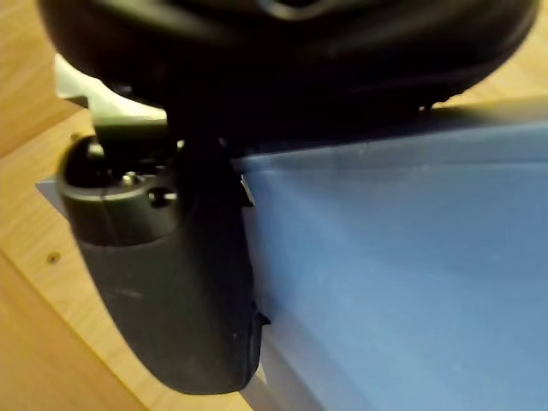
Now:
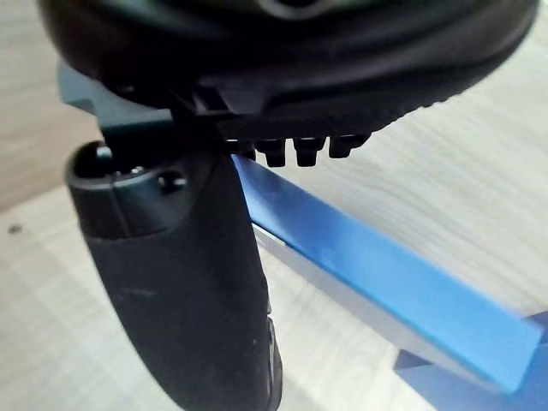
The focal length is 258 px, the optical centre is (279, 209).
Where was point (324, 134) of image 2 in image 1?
on the gripper
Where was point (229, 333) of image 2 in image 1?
on the gripper
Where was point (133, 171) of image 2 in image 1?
on the gripper
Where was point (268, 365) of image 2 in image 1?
on the gripper
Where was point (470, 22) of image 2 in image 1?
on the gripper
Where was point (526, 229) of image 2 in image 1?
out of view
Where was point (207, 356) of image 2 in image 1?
on the gripper
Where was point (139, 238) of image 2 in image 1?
on the gripper
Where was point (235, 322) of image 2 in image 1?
on the gripper
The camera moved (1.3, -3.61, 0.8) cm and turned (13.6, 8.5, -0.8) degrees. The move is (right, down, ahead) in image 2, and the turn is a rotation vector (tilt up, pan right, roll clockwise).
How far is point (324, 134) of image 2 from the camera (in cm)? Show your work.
Match in image 1: it moves with the camera, so can't triangulate
Depth ≈ 6.7 cm
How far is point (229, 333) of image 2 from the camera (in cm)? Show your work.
Match in image 1: it moves with the camera, so can't triangulate
Depth ≈ 6.4 cm
